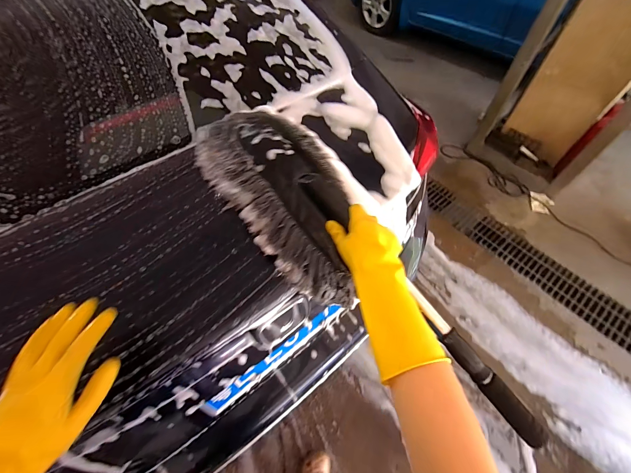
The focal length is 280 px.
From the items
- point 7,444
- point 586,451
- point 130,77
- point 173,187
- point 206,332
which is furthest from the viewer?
point 586,451

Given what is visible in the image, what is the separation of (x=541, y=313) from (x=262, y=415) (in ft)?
5.066

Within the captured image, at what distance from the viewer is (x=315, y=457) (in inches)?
42.23

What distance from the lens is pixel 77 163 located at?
510 mm

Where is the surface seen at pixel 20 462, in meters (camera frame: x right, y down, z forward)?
(-0.275, 0.211, 0.262)

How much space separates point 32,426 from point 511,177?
7.825 ft

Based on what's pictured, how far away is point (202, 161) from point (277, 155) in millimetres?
148

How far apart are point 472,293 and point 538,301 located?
13.23 inches

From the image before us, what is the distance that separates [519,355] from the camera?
131.5 centimetres

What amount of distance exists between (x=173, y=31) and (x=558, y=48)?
209.2cm

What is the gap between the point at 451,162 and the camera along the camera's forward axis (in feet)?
7.083

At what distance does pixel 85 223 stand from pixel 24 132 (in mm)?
222

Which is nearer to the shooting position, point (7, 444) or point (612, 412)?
point (7, 444)

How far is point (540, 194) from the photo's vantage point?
1.867 meters

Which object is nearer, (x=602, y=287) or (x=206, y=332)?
(x=206, y=332)

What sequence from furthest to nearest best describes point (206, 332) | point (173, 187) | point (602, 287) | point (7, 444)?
point (602, 287)
point (173, 187)
point (206, 332)
point (7, 444)

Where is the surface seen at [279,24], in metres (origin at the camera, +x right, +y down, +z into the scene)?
(-0.095, -0.569, 0.753)

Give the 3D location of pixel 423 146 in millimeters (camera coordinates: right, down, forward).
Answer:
(252, -210, 654)

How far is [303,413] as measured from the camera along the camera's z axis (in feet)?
3.868

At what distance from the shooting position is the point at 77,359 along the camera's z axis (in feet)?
0.993

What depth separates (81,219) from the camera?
18.50 inches

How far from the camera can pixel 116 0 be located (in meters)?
0.641

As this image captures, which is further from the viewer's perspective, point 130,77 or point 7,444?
point 130,77
